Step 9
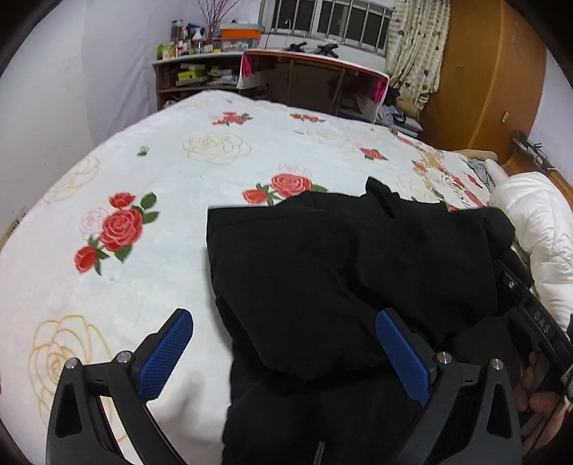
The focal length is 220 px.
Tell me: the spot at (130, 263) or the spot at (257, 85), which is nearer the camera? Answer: the spot at (130, 263)
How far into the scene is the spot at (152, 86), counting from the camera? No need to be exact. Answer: 110 cm
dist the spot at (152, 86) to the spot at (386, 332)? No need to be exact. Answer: 189 cm
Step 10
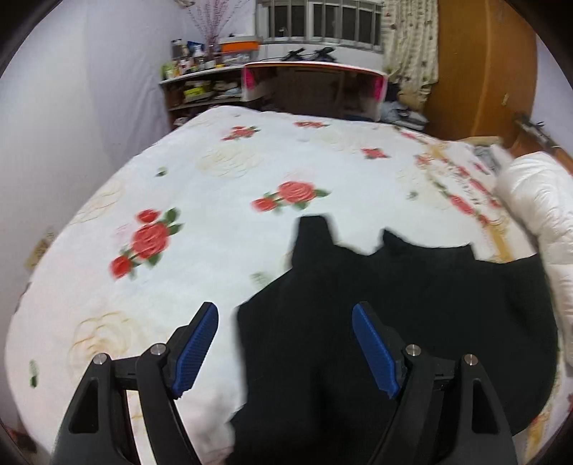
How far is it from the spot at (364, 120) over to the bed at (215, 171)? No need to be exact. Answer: 121 cm
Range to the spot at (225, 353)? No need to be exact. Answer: 26 cm
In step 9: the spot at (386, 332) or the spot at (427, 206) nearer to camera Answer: the spot at (386, 332)
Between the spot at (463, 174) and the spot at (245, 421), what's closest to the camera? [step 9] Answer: the spot at (245, 421)
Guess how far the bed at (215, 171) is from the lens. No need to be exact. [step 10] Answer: 56 cm
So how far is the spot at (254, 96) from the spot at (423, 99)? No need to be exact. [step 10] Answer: 140 cm
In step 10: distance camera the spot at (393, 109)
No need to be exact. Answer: 123 cm
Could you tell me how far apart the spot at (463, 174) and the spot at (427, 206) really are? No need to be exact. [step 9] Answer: 80 cm
